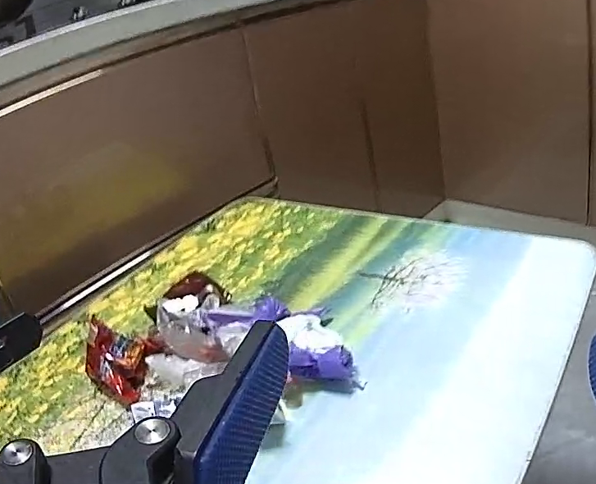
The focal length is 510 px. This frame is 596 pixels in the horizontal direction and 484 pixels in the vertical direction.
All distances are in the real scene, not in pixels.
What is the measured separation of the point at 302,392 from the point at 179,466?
385 mm

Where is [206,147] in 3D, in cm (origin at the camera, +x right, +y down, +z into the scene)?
(-17.0, -16.4, 89.4)

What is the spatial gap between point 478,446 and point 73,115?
69.3 cm

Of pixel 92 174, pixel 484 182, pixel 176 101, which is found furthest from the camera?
pixel 484 182

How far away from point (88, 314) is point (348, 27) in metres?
0.802

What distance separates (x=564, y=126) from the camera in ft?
3.591

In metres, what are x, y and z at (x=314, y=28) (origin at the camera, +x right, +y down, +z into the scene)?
(0.018, -0.438, 0.990)

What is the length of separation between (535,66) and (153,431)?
1.238 metres

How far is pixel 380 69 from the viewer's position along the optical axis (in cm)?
116.1

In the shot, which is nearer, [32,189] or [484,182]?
[32,189]

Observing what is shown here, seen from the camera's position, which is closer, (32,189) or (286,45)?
(32,189)

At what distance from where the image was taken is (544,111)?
1.114 m

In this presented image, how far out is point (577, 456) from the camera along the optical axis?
736 mm

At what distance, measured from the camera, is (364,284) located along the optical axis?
0.573 meters

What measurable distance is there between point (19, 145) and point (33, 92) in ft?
0.255

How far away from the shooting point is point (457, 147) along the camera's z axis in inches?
53.73

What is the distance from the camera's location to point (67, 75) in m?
0.685

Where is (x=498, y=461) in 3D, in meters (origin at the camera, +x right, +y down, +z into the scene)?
(0.137, 0.166, 0.329)

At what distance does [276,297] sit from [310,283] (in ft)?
0.145

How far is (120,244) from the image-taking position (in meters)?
0.819

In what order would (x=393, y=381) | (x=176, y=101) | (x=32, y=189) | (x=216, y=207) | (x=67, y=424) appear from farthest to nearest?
(x=216, y=207) → (x=176, y=101) → (x=32, y=189) → (x=67, y=424) → (x=393, y=381)

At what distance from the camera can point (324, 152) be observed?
1.099 meters

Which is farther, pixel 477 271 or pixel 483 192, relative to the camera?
pixel 483 192
